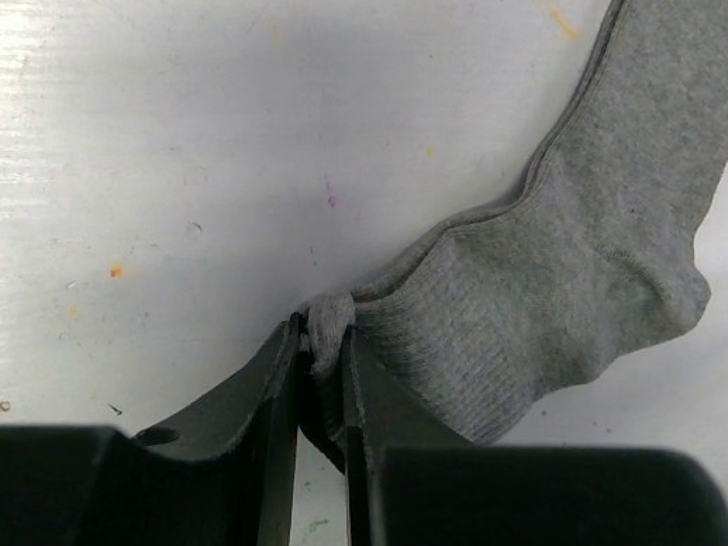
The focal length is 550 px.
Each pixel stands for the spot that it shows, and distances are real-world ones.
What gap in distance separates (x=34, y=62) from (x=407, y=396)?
0.338 feet

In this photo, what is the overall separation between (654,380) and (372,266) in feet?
0.473

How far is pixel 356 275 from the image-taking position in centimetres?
16.0

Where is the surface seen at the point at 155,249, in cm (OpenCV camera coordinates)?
(-5.2, -0.6, 13.5)

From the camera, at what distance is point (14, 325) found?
127mm

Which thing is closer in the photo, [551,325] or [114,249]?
[114,249]

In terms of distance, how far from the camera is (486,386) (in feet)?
0.601

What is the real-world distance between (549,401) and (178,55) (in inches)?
6.77

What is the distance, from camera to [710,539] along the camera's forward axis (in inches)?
1.22

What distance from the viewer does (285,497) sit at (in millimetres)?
105

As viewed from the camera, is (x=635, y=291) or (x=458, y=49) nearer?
(x=458, y=49)

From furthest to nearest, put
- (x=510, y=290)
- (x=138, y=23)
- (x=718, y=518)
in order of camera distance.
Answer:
(x=510, y=290) > (x=138, y=23) > (x=718, y=518)

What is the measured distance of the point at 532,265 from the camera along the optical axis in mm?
178

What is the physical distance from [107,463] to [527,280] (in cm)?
16.0

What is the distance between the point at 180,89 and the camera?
12.6 cm

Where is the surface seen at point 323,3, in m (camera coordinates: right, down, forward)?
(-0.010, -0.066, 0.133)

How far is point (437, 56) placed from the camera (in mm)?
149

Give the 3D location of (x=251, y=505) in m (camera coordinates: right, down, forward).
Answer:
(-0.015, 0.030, 0.070)

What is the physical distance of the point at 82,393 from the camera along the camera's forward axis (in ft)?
0.455

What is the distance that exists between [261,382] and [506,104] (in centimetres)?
11.1

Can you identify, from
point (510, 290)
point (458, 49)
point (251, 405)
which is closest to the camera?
point (251, 405)

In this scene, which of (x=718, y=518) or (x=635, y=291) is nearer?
(x=718, y=518)

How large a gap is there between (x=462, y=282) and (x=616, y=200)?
0.061 meters
